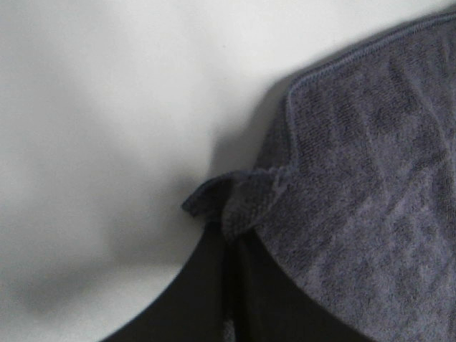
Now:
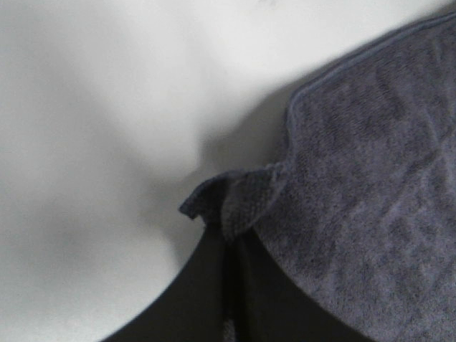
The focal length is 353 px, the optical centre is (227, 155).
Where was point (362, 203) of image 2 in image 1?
[369, 198]
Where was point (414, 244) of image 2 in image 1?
[415, 244]
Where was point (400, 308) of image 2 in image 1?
[397, 310]
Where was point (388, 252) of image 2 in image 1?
[391, 252]
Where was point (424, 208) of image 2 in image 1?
[426, 207]
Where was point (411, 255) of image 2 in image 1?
[411, 256]
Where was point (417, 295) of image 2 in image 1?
[415, 297]
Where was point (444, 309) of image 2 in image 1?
[438, 312]
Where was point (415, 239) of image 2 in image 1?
[416, 239]
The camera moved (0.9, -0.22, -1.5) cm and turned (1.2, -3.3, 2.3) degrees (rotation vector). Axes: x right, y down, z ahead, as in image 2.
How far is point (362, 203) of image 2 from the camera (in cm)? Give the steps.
Match in image 1: (369, 198)
Lens distortion: small
Without the rotation = (369, 198) rotated by (-1.2, 3.3, -2.3) degrees = (395, 200)
Parallax in x = 395 − 362 = 33 px
Pixels from centre = 395 − 227 = 168 px
Depth = (focal length × move right − pixels from centre × move ahead) ÷ parallax = (353 × 0.9 − 168 × (-1.5)) ÷ 33 = (317.7 − (-252)) ÷ 33 = 569.7 ÷ 33 = 17.3 cm
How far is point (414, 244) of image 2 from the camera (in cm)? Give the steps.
Match in image 1: (415, 244)
Lens distortion: small
Without the rotation = (415, 244) rotated by (-1.2, 3.3, -2.3) degrees = (447, 247)
Parallax in x = 447 − 414 = 33 px
Pixels from centre = 447 − 227 = 220 px
Depth = (focal length × move right − pixels from centre × move ahead) ÷ parallax = (353 × 0.9 − 220 × (-1.5)) ÷ 33 = (317.7 − (-330)) ÷ 33 = 647.7 ÷ 33 = 19.6 cm
